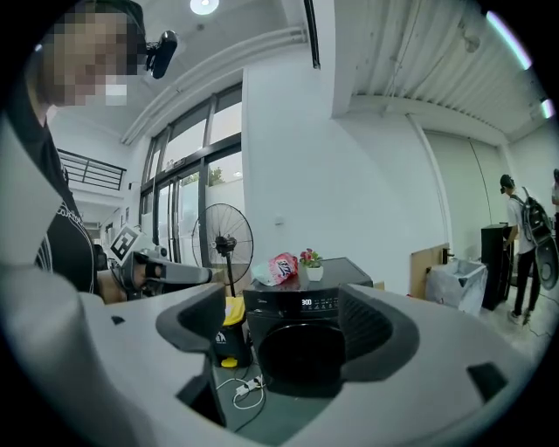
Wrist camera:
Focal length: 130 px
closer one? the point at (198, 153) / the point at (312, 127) the point at (312, 127)
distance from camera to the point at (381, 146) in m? 1.15 meters
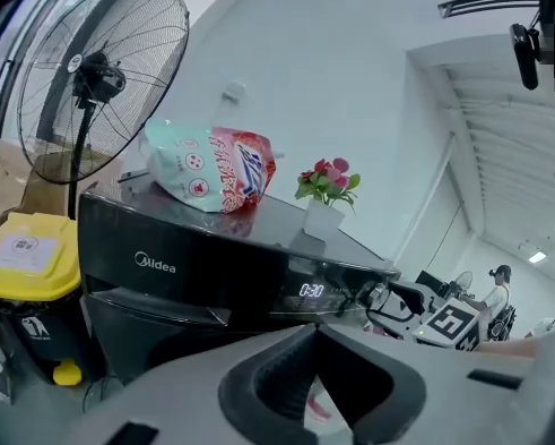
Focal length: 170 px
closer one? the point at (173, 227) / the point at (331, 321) the point at (173, 227)
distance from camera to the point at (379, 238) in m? 1.42 meters
